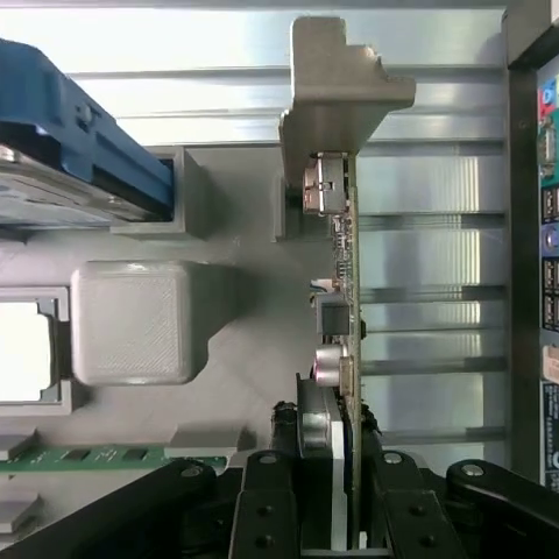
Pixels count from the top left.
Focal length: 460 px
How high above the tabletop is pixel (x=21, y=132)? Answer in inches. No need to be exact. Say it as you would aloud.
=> six inches
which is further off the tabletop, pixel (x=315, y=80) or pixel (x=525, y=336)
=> pixel (x=315, y=80)
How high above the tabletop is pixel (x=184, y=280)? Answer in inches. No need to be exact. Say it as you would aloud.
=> six inches
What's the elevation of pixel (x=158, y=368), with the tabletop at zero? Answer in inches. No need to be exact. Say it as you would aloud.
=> six inches
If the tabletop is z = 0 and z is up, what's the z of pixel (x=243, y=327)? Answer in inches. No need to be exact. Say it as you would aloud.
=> zero inches
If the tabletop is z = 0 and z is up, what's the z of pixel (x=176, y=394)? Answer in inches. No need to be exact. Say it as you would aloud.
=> zero inches
